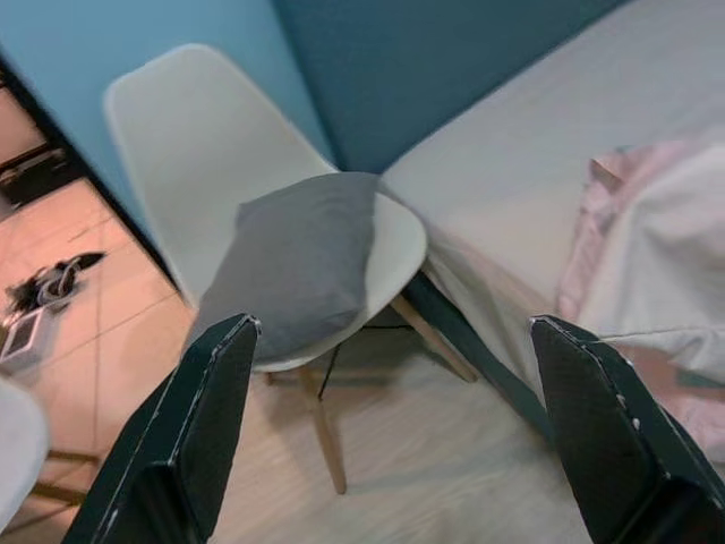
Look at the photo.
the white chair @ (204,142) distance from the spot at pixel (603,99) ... 717 millimeters
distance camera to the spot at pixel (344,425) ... 1003 millimeters
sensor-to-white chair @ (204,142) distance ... 834 millimeters
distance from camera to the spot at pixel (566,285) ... 540 millimeters
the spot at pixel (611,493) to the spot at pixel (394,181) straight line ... 847 millimeters
